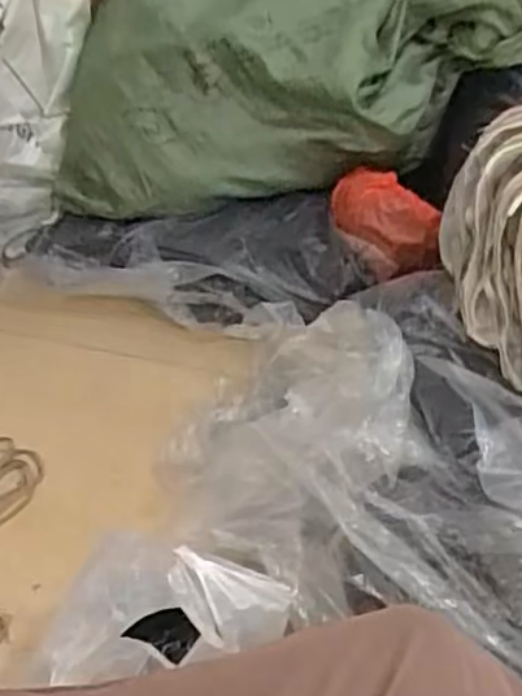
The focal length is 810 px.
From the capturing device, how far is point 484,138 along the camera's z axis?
92.0cm

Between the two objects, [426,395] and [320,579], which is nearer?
[320,579]

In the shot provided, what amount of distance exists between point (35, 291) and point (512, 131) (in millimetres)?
723

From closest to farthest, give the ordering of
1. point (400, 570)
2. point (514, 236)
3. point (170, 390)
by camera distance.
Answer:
1. point (400, 570)
2. point (514, 236)
3. point (170, 390)

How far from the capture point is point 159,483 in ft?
3.168

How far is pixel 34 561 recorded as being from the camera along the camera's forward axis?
2.975ft

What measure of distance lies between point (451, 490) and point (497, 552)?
9.2 centimetres

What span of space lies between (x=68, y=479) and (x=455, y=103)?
76.7 cm

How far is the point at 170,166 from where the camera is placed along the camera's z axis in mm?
1201

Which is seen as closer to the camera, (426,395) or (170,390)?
(426,395)

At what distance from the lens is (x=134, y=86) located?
1198 mm

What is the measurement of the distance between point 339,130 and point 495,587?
0.677 metres

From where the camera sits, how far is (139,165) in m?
1.226

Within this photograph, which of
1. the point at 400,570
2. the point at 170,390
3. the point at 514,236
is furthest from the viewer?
the point at 170,390

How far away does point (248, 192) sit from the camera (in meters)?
1.178

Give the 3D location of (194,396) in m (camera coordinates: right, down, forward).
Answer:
(-0.084, 0.063, 1.031)

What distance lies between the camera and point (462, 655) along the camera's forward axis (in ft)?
1.573

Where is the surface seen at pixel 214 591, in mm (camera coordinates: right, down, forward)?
(-34, 179, 585)

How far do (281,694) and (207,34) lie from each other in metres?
0.968

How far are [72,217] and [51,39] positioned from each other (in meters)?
0.257

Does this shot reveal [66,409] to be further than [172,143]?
No

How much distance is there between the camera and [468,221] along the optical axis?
906 mm

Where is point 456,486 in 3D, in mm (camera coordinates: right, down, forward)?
(190, 135, 782)
